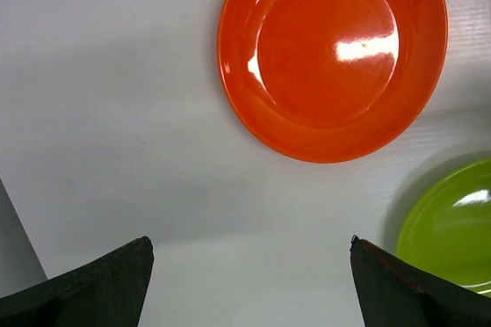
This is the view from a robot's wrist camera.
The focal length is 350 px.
Would the orange-red plate at column 329, row 73 be on the left or right hand side of a person looking over the camera's shoulder? right
Which way should the gripper drift, left or right, to steer clear of the lime green plate at column 472, row 233? left
